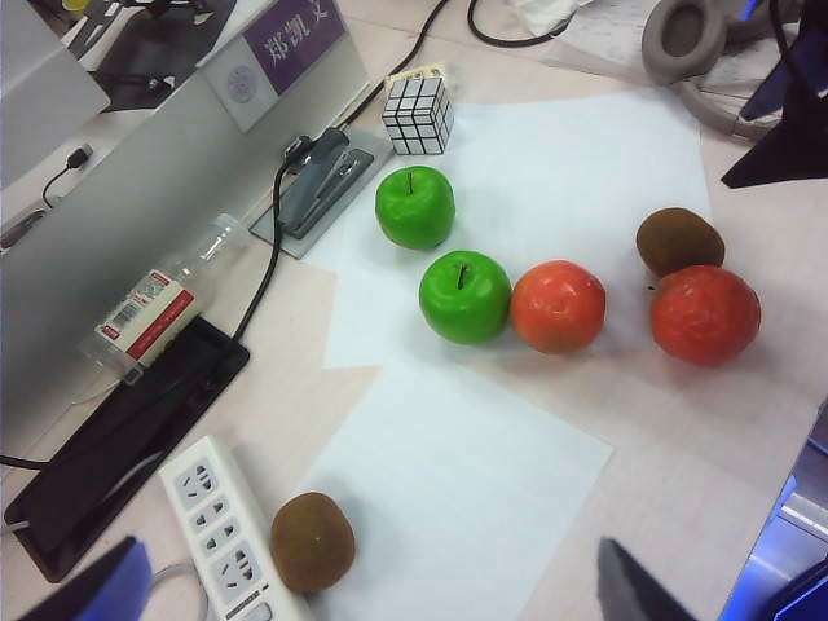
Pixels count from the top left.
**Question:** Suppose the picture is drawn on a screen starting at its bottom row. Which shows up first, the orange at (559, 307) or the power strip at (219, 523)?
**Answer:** the power strip

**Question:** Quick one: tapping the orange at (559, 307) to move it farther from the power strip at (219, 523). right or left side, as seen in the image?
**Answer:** left

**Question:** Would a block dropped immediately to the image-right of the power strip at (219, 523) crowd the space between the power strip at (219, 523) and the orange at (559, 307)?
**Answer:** yes

